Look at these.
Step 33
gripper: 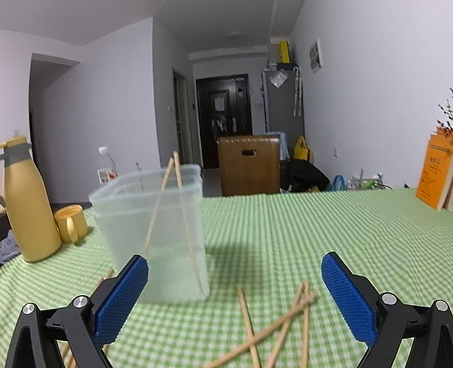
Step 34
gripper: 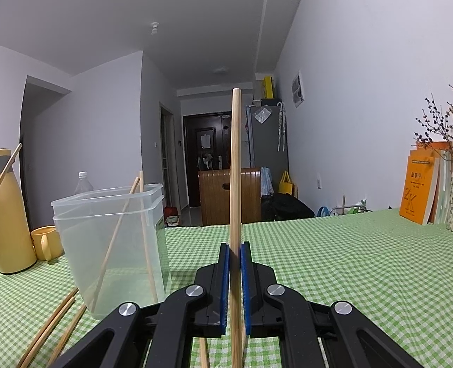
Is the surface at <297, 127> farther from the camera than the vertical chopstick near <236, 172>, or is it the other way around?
the surface at <297, 127>
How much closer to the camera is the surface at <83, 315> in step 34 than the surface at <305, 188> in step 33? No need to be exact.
164 centimetres
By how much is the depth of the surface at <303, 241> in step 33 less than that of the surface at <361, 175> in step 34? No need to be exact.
71 centimetres
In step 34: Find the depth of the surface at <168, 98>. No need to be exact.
396 centimetres
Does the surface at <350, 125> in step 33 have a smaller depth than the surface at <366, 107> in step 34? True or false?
false
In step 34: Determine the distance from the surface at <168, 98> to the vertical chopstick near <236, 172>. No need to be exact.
433 centimetres
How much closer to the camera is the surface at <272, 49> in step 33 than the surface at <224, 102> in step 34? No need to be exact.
144 centimetres
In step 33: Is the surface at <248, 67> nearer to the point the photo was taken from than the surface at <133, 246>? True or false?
false
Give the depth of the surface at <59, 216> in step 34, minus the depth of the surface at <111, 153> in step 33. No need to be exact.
-262 centimetres
